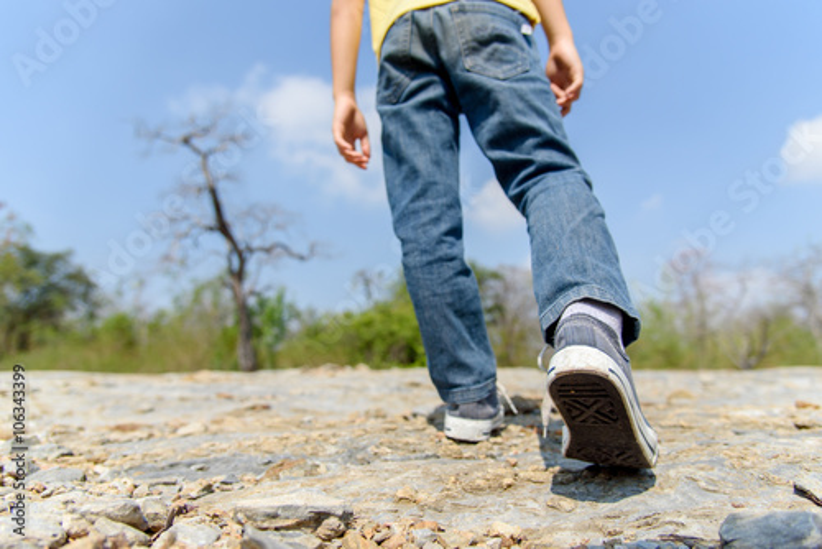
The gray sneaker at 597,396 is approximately 7.6 centimeters in width.
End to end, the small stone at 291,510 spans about 11.2 centimeters.
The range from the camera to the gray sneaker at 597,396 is 64.6 centimeters.
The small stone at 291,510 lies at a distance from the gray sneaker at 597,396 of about 31.3 centimeters.
